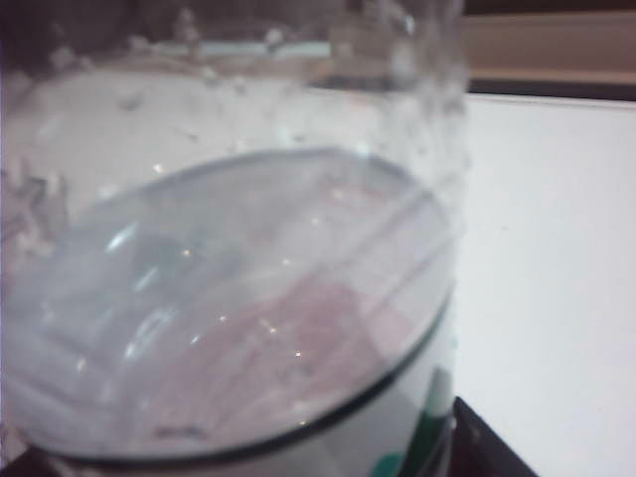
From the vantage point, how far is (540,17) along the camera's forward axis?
1.525 feet

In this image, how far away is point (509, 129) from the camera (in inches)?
14.98

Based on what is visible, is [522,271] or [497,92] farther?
[497,92]

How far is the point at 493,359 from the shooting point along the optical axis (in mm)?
194

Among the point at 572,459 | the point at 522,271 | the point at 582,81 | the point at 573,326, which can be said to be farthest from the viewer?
the point at 582,81

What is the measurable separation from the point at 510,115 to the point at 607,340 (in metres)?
0.263

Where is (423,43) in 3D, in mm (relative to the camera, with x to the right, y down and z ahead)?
(149, -288, 675)

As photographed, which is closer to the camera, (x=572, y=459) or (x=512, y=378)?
(x=572, y=459)

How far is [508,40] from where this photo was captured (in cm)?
48.9

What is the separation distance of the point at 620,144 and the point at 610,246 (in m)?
0.134

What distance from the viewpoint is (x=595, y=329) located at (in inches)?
7.85

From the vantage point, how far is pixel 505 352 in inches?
7.72

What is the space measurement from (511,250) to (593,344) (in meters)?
0.071

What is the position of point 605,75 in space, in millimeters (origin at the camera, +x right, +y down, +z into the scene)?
(282, -162, 453)

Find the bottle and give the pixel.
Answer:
[248,248]

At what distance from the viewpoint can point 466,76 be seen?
1.675 ft

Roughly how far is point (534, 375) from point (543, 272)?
68mm

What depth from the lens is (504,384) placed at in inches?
7.21
